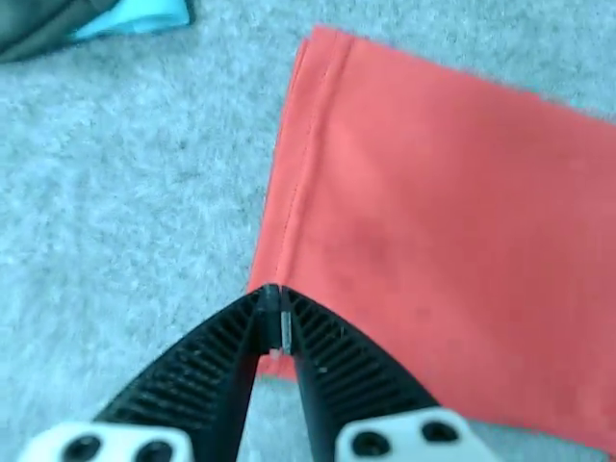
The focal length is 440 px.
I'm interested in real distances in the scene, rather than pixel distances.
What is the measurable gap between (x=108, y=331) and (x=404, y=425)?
0.505 feet

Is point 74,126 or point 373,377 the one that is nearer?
point 373,377

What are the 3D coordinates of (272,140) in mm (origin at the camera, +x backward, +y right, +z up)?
(-195, -10, 38)

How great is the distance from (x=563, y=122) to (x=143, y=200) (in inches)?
7.64

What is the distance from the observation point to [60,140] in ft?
0.623

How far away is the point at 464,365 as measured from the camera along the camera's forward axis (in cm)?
20.0

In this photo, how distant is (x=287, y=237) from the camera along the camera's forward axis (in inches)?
7.73

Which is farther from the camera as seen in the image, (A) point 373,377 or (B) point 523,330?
(B) point 523,330

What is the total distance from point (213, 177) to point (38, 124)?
7.8cm

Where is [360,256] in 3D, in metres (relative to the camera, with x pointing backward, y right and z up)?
(-0.198, 0.029, -0.014)

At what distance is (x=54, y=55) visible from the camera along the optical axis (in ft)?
0.622

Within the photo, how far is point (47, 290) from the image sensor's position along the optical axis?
19.0 centimetres

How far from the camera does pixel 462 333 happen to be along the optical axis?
0.656 feet

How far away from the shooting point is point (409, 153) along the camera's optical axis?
0.652ft

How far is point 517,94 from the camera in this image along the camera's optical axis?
0.201 meters

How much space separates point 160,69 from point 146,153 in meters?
0.037

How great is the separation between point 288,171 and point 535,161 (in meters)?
0.114

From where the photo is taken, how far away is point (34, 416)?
19.0 cm

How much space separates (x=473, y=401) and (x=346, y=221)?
0.101m

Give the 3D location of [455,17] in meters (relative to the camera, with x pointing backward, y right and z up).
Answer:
(-0.200, 0.073, 0.095)
